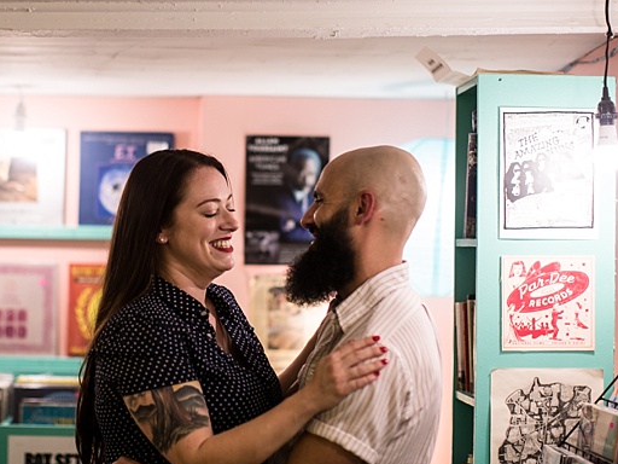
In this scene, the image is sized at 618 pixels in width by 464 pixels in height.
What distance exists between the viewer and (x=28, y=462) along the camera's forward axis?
14.0 feet

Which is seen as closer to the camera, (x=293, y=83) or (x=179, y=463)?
(x=179, y=463)

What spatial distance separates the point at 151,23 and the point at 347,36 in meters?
0.61

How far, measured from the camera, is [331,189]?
205cm

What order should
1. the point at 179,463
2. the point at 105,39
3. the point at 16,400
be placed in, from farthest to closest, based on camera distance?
the point at 16,400, the point at 105,39, the point at 179,463

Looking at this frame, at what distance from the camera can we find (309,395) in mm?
1759

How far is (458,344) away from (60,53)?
212cm

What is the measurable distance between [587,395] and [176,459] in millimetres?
1560

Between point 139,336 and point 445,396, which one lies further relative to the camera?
point 445,396

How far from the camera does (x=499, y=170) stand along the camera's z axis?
2779 millimetres

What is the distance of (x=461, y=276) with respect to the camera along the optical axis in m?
3.05

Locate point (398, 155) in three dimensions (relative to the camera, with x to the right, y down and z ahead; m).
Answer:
(0.21, -0.18, 2.03)

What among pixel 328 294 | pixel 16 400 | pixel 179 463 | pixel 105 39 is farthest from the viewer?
pixel 16 400

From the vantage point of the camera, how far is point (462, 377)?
3.00 metres

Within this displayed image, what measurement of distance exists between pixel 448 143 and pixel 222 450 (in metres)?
3.27

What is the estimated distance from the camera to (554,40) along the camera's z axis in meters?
3.35

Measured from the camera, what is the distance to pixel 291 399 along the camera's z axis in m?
1.77

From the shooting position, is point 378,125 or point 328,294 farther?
point 378,125

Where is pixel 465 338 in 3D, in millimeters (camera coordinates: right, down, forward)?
(535, 367, 2964)

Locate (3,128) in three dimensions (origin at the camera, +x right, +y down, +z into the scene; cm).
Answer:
(-174, -59, 484)

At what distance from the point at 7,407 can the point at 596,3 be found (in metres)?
3.42

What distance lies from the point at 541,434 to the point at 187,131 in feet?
9.32

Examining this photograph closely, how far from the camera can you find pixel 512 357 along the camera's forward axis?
110 inches
